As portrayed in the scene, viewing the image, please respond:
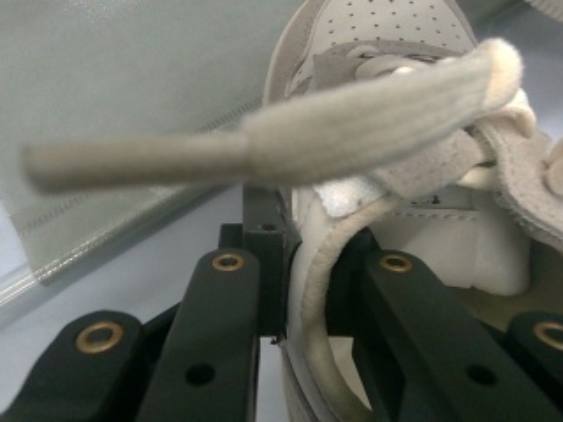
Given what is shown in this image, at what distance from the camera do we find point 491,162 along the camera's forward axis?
0.08m

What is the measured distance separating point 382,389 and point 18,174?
0.542ft

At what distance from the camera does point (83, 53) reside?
17.9 centimetres

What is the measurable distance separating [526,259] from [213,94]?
0.14m

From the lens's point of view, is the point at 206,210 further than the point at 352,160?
Yes

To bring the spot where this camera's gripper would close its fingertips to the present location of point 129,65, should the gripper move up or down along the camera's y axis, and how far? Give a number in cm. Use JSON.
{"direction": "up", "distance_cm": 6.5}

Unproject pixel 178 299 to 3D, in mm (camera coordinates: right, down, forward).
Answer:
(-42, 36, 153)

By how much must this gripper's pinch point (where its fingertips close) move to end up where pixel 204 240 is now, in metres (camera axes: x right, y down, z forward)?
(-0.033, 0.017, 0.054)

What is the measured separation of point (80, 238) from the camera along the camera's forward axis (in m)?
0.15

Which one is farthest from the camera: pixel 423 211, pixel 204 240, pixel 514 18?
pixel 514 18

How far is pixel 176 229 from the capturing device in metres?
0.16

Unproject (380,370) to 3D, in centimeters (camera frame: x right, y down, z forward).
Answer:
(1.8, 2.8, 6.9)

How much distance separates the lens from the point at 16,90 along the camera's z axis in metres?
0.17

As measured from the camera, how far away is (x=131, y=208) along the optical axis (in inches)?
6.17

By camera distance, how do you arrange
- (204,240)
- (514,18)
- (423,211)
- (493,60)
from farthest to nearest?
(514,18)
(204,240)
(423,211)
(493,60)

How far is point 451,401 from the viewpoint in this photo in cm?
4.7

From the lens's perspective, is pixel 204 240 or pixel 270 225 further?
pixel 204 240

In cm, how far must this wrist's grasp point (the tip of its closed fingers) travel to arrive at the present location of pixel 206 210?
6.7

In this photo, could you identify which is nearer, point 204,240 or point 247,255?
point 247,255

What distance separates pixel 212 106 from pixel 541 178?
13.8cm

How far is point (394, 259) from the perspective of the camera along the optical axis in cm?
7.8

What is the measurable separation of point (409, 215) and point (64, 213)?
0.447ft

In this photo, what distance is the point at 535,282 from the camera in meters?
0.09

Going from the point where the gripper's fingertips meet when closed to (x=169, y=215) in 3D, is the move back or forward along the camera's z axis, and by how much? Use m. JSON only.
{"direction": "forward", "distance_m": 0.056}

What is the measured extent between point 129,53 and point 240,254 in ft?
0.49

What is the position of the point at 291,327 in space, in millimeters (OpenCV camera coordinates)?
(2, 26, 85)

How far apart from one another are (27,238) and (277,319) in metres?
0.12
